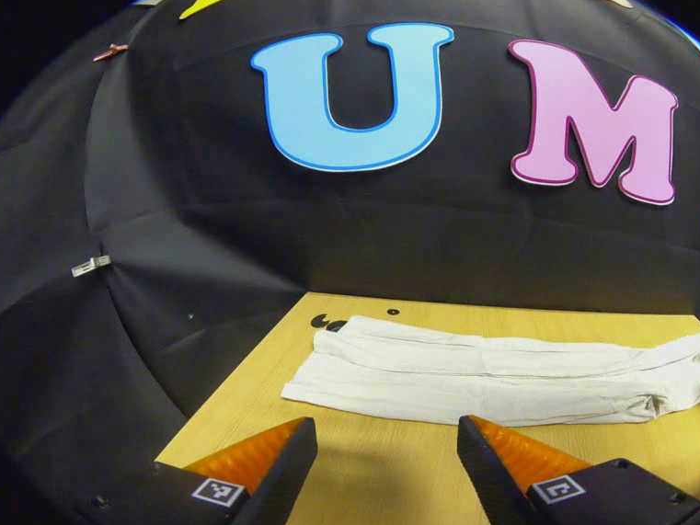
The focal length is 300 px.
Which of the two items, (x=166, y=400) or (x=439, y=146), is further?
(x=166, y=400)

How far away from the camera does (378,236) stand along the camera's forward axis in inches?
21.51

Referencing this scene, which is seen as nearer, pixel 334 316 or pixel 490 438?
pixel 490 438

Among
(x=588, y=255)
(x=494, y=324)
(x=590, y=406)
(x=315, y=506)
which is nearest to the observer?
(x=315, y=506)

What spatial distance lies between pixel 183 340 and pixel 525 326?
81.9 cm

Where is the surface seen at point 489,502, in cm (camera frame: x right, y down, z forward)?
(5.3, 10.9, 6.9)

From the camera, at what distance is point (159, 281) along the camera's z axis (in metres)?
0.612

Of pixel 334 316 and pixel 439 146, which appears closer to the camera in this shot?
pixel 439 146

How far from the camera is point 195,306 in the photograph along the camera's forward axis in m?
0.671

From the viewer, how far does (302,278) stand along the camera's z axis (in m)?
0.672

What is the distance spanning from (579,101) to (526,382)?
1.724ft

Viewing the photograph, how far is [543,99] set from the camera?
1.011 feet

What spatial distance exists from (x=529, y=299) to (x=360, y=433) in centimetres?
44.6

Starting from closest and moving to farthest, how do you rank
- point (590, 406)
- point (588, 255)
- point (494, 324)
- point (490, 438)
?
point (490, 438) → point (590, 406) → point (588, 255) → point (494, 324)

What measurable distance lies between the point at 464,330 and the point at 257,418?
1.377 ft

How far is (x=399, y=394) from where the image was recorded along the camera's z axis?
387mm

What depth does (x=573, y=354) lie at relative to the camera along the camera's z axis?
1.292 feet

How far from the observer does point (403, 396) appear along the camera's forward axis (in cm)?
38.2

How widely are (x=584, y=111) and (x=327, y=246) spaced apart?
55.8 cm

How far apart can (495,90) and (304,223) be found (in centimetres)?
43.5

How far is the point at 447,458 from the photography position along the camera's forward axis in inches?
10.39

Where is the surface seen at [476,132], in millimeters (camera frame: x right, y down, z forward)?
(182, -230, 379)

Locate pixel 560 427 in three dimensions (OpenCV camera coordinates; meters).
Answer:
(0.286, 0.253, 0.265)
